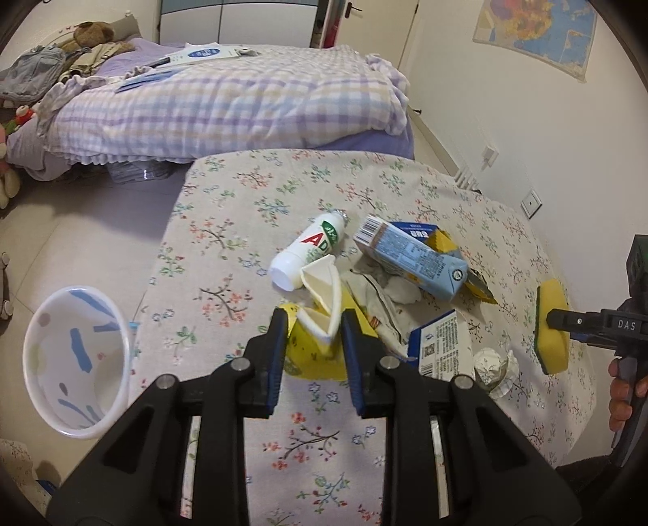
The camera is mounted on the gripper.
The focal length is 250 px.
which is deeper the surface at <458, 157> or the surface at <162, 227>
surface at <458, 157>
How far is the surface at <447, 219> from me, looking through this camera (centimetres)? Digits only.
37.2
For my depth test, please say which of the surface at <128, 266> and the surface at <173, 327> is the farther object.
surface at <128, 266>
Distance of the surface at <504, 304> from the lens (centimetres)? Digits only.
28.7
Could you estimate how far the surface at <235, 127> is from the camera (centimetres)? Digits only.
43.1
